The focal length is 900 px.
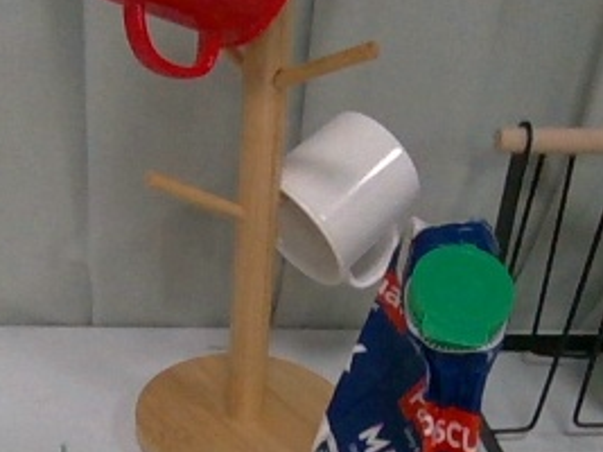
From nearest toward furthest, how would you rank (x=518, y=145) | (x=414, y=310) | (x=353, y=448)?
(x=414, y=310) → (x=353, y=448) → (x=518, y=145)

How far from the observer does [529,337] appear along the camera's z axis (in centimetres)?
62.9

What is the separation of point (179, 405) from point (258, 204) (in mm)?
140

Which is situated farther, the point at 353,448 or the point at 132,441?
the point at 132,441

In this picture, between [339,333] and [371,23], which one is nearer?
[371,23]

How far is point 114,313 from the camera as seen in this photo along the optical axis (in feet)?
1.980

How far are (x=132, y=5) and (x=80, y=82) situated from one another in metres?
0.158

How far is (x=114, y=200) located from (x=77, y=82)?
7.4 centimetres

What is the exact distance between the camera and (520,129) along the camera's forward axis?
495 mm

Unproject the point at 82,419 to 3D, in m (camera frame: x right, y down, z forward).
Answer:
(-0.130, 0.115, 0.518)

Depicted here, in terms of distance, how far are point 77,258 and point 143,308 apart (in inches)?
2.33

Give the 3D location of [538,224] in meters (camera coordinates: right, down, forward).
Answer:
(0.142, 0.001, 0.575)

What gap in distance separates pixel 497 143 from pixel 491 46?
0.073 meters

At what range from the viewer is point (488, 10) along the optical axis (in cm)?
52.3

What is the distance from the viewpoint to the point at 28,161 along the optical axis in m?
0.532

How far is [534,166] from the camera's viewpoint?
1.748 ft

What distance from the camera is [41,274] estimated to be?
57.8 centimetres

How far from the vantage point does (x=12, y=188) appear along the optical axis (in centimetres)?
53.9

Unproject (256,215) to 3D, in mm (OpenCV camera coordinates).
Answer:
(-23, -4, 456)

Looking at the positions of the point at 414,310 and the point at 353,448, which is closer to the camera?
the point at 414,310

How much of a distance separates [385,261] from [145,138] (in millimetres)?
154

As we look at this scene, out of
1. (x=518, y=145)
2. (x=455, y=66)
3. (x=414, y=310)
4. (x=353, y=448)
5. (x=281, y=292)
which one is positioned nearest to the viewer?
(x=414, y=310)

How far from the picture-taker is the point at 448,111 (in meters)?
0.550
